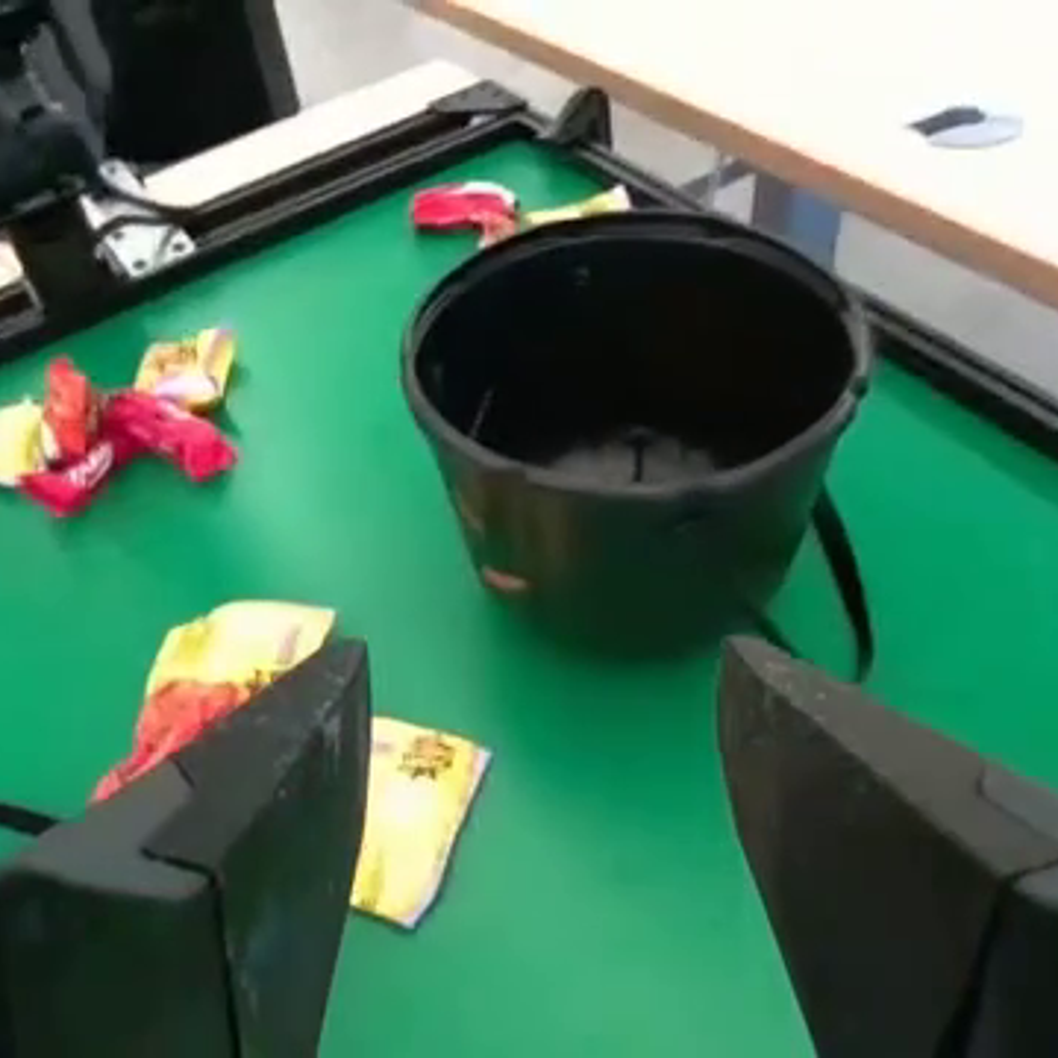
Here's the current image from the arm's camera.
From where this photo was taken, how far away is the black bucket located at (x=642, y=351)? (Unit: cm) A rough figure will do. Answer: Close to 46 centimetres.
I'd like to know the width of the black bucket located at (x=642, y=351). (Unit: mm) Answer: 172 millimetres or so.
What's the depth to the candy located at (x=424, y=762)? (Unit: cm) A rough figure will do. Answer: Estimated at 40 centimetres.
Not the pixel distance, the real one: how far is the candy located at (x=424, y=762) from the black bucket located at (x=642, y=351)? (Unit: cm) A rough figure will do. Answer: I'd say 22 centimetres.
